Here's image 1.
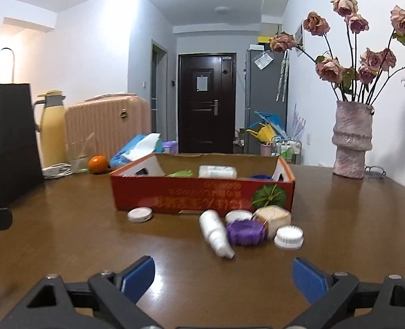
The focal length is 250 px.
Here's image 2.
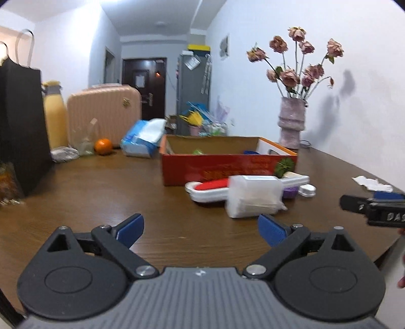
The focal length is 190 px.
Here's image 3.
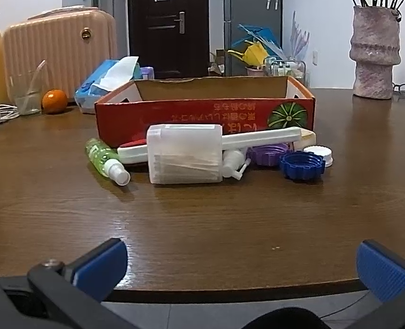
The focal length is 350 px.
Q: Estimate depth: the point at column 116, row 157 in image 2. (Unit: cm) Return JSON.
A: {"result_cm": 57.9}
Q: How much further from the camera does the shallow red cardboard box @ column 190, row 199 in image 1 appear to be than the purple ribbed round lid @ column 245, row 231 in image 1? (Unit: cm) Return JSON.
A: {"result_cm": 9.7}
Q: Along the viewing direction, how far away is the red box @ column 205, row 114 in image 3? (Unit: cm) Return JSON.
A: {"result_cm": 50.6}
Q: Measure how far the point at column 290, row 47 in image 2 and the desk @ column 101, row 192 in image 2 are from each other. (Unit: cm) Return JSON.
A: {"result_cm": 133.2}
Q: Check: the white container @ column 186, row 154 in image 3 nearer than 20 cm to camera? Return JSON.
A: {"result": false}
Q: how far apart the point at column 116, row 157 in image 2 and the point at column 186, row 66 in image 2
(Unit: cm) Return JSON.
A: {"result_cm": 291.4}
